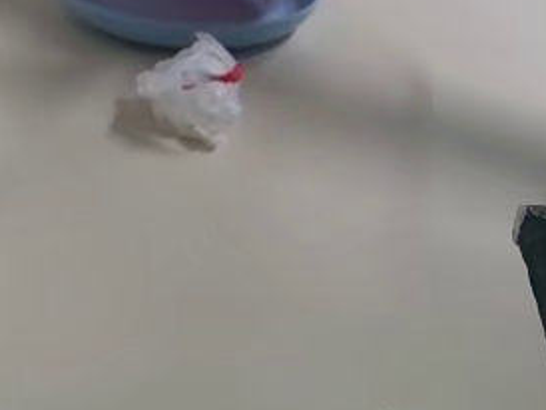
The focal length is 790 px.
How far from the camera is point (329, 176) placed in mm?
380

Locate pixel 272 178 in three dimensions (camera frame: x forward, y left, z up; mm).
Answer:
(373, 1, 13)

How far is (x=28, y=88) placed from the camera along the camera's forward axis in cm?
42.3

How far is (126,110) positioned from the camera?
0.414 metres

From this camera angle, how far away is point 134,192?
352 mm

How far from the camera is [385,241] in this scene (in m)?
0.342

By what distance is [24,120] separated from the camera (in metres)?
0.394

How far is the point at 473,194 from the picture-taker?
380mm

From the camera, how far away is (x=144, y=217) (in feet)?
1.106

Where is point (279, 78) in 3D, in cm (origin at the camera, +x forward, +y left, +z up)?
(46.2, -0.3, 7.5)

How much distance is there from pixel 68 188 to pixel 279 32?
19.7 centimetres

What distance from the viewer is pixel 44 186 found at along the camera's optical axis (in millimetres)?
349

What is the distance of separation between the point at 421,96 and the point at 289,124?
0.089 m

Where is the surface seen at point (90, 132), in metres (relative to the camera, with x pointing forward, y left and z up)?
(0.391, 0.093, 0.037)
